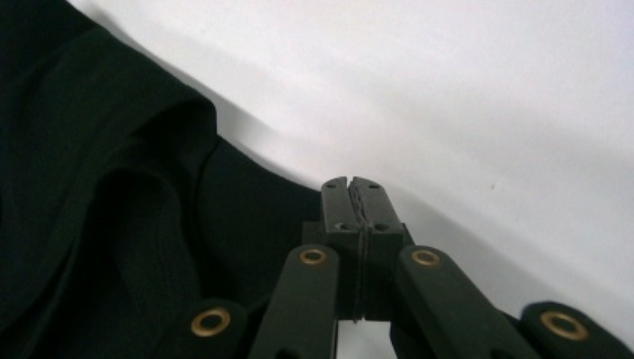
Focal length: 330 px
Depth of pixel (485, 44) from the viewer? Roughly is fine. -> Its depth is about 15 centimetres.
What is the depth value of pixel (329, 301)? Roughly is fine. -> Maybe 6 centimetres.
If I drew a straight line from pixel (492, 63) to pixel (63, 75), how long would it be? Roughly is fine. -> Somewhere around 21 centimetres.
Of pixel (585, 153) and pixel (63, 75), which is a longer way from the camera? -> That's pixel (63, 75).
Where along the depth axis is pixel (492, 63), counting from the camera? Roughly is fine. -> Around 15 centimetres.
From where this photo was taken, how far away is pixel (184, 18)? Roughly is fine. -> I'd estimate 22 centimetres.
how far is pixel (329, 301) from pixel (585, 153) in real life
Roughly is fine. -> About 12 centimetres.
